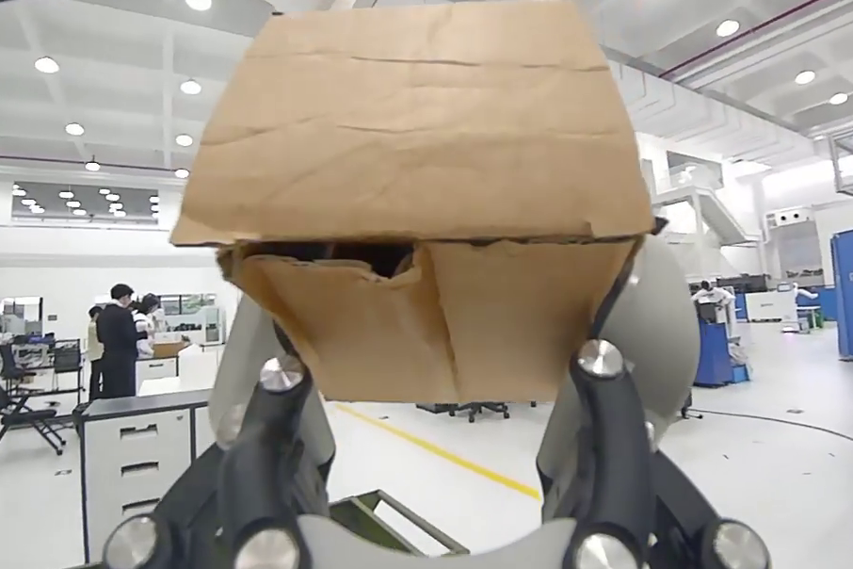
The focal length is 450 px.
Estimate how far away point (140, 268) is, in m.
6.822
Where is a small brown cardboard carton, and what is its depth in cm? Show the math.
Pixel: (426, 186)
Edge pixels: (182, 210), (648, 197)
Span in pixels = √((648 − 182)² + (210 − 197)²) = 466 px
Physical span ≈ 7.7 cm
Distance = focal length × physical span / span in pixels = 450 × 7.7 / 466 = 7.4 cm
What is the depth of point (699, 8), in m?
5.034
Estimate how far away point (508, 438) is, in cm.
394.2
